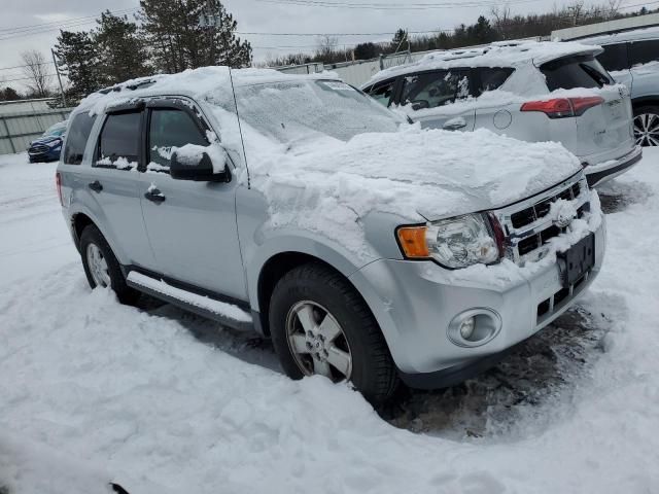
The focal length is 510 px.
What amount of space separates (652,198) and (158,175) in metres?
5.12

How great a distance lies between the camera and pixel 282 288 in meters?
2.69

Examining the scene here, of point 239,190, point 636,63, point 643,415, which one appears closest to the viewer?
point 643,415

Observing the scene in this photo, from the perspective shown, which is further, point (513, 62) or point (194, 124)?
point (513, 62)

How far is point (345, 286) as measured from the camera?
2426 mm

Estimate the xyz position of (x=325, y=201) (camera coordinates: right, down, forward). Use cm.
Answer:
(-2, -22, 247)

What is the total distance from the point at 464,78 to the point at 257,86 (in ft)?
10.0

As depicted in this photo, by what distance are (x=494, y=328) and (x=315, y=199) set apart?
1037mm

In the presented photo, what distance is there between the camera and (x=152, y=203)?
11.5ft

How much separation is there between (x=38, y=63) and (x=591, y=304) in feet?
265

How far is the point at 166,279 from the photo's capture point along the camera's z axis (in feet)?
12.2

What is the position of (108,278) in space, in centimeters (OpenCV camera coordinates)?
(-198, 28, 457)

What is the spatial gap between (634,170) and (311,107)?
5.17 meters

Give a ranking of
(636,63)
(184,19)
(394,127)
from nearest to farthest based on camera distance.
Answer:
(394,127) < (636,63) < (184,19)

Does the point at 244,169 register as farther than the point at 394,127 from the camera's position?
No

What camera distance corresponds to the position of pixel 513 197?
2367 millimetres

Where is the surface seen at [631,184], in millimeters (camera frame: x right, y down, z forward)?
(3651, -753, 6148)

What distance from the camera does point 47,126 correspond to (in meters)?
30.2

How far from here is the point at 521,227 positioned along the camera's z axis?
2.36 m

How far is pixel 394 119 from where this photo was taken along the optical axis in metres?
4.07

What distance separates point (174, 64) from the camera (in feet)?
102

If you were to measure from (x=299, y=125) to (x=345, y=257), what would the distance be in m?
1.39

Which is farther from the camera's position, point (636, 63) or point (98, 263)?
point (636, 63)
